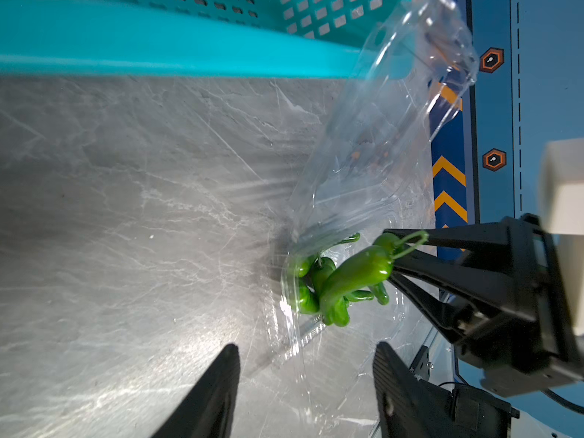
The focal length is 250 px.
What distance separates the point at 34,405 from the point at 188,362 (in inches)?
2.73

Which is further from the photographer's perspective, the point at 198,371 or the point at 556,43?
the point at 556,43

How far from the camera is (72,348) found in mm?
132

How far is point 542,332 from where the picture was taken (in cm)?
13.1

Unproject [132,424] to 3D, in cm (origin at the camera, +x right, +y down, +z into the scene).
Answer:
(-9.0, 10.9, 14.9)

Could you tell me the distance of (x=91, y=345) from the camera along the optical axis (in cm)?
13.6

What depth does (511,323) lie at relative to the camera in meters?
0.142

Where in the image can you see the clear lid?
(383, 131)

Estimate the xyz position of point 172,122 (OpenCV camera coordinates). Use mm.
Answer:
(-74, -57, 162)

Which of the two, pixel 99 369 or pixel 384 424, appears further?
pixel 99 369

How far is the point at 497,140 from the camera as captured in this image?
51.1 cm

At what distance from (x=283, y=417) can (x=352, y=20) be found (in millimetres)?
321

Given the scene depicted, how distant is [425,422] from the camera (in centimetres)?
6.1

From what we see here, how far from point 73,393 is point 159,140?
5.15 inches

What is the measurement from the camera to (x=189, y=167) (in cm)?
16.9

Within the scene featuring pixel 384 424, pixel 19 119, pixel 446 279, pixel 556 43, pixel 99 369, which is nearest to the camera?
pixel 384 424

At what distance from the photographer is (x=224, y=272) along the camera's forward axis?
18.7 cm

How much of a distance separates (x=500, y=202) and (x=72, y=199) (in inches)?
27.67
